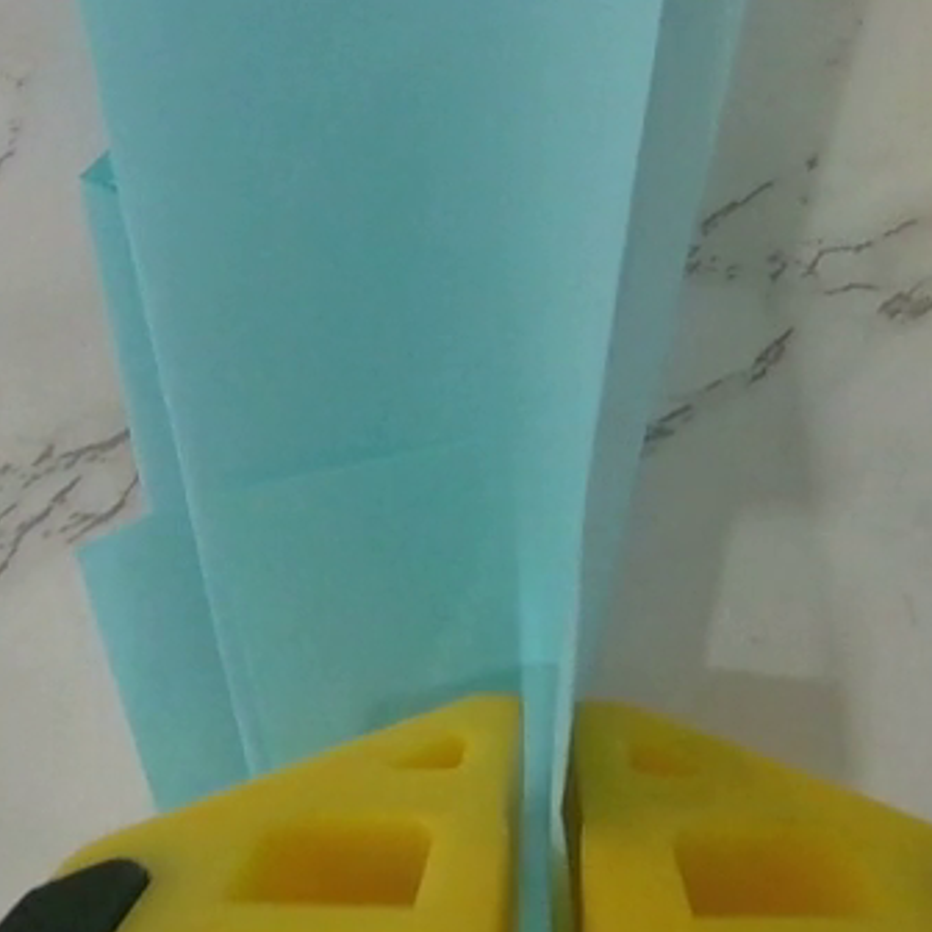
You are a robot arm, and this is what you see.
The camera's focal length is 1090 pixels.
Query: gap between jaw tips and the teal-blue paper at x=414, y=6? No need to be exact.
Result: 8 cm.
